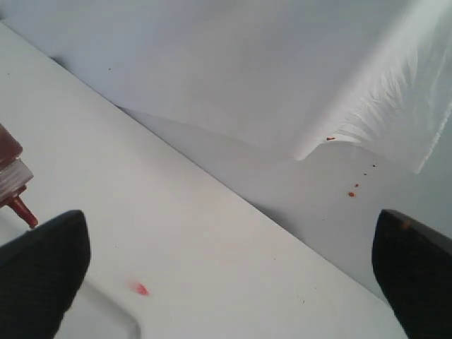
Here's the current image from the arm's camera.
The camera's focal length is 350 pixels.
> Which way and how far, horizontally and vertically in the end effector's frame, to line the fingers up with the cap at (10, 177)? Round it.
17cm left, then 4cm down.
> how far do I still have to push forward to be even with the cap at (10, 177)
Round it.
16cm forward.
